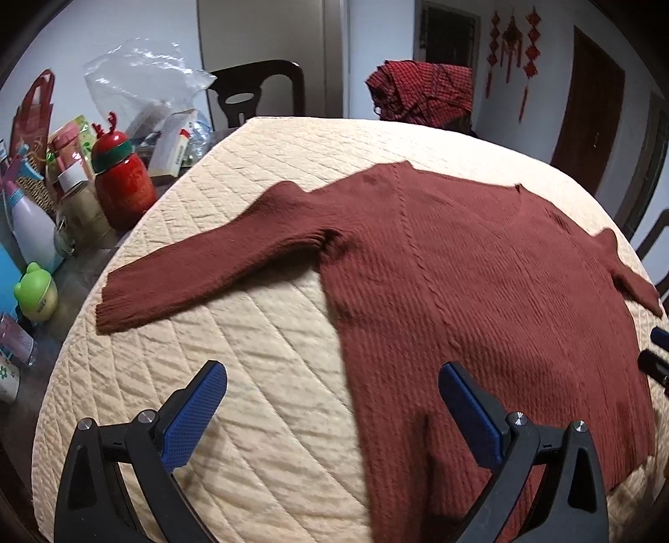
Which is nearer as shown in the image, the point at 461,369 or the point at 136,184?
the point at 461,369

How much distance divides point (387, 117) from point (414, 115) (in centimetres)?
11.8

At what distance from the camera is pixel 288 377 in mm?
136

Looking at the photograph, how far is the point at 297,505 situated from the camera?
0.090m

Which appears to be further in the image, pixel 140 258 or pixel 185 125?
pixel 185 125

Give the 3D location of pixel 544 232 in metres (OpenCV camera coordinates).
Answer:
(0.252, -0.064, 0.218)

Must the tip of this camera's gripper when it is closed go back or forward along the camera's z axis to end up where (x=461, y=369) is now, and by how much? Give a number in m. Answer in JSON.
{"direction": "back", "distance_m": 0.036}

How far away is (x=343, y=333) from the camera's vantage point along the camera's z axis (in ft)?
0.488

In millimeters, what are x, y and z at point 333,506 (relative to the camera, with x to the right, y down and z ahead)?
(2, 105, 89)

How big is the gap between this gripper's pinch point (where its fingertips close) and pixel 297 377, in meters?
0.025

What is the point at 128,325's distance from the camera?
152 mm

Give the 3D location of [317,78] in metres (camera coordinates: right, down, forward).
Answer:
(-0.051, -0.837, 0.782)

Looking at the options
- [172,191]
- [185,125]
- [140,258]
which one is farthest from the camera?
[185,125]

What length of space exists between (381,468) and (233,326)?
0.400 feet

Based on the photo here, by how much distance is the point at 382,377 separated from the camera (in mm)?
128

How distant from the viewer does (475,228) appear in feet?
0.707

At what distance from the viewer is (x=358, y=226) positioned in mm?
197

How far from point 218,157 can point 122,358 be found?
1.162 feet

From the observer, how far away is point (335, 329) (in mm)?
156

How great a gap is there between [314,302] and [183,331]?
94mm

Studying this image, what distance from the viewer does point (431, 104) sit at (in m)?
0.813

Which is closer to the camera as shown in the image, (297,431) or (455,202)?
(297,431)

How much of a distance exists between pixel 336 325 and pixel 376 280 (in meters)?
0.040

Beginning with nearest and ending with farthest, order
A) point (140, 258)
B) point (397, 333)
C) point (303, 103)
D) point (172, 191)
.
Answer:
point (397, 333) → point (140, 258) → point (172, 191) → point (303, 103)

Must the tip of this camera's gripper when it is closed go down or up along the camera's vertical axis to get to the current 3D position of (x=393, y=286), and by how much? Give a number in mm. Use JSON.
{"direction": "up", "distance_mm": 35}

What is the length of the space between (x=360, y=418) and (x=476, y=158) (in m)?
0.471

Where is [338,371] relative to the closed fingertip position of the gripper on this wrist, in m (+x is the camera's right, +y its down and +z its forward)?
(0.005, 0.013, 0.008)
